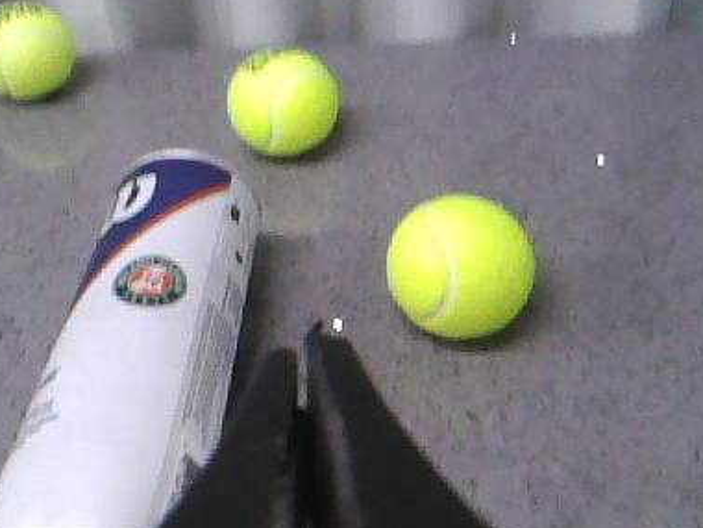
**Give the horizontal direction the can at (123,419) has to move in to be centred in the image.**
right

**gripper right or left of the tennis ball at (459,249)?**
left

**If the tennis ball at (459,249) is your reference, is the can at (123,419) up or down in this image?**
down

